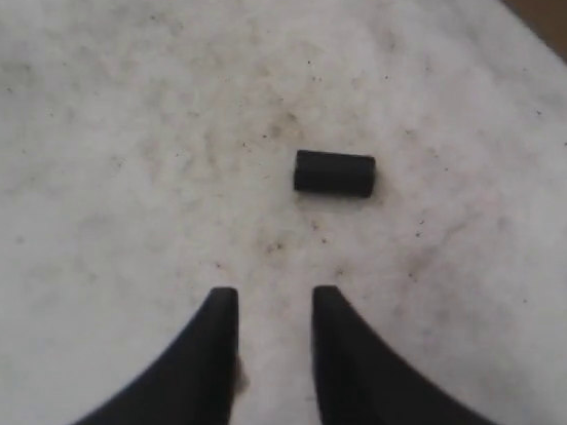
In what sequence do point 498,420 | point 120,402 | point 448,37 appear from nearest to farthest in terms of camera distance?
1. point 120,402
2. point 498,420
3. point 448,37

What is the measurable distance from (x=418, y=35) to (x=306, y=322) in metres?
0.145

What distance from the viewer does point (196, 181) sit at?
23.7 centimetres

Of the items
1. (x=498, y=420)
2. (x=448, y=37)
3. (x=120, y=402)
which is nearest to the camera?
(x=120, y=402)

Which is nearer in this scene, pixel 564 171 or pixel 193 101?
pixel 564 171

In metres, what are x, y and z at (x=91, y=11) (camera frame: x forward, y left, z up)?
(0.266, 0.103, 0.108)

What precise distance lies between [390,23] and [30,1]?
0.196 m

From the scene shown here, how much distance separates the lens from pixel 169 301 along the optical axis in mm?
226

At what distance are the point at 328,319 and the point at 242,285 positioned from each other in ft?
0.422

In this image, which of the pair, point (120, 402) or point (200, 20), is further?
point (200, 20)

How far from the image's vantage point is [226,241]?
229 millimetres

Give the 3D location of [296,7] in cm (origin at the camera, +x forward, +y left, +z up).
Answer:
(25.1, -0.7, 10.4)

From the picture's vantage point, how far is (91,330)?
0.745 ft

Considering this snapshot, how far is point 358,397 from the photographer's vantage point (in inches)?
2.97

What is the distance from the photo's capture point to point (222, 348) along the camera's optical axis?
9.2cm

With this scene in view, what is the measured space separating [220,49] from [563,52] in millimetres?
161

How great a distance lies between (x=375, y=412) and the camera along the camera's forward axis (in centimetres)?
7.1

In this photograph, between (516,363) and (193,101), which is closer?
(516,363)

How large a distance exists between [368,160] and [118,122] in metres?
0.125

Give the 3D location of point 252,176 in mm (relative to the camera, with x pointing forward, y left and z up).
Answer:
(234, 15, 17)

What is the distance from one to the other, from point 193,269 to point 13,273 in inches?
3.36

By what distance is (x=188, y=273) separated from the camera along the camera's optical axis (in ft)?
0.748

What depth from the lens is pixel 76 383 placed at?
0.223 meters
